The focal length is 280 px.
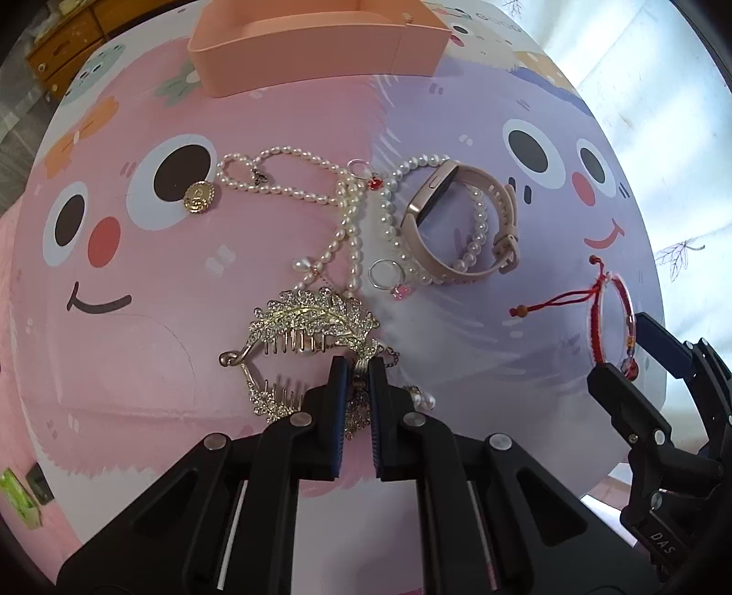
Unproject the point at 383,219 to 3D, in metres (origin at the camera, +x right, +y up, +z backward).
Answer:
(0.013, 0.035, -0.144)

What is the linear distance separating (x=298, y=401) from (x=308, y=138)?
0.147 m

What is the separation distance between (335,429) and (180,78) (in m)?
0.273

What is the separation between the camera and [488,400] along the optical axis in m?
0.138

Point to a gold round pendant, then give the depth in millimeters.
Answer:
(200, 196), 132 millimeters

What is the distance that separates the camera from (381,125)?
0.158m

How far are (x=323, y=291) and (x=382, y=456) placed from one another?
83mm

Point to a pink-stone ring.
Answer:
(389,277)

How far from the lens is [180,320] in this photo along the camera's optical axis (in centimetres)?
12.5

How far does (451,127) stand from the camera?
0.166 m

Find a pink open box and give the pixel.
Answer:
(316, 44)

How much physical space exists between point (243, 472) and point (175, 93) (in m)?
0.251

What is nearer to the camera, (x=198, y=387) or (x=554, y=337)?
(x=198, y=387)

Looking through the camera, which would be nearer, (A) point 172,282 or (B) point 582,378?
(A) point 172,282

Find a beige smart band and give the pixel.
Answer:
(462, 228)

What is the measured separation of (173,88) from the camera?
0.484 ft

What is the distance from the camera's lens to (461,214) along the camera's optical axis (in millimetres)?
153

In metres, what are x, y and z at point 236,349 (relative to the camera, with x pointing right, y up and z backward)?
(-0.060, -0.031, -0.126)

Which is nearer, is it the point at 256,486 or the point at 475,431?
the point at 256,486

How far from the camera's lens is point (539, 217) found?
0.162m

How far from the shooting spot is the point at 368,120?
0.158 m

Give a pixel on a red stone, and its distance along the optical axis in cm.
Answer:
[363,171], 15.0 cm

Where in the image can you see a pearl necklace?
(293, 192)
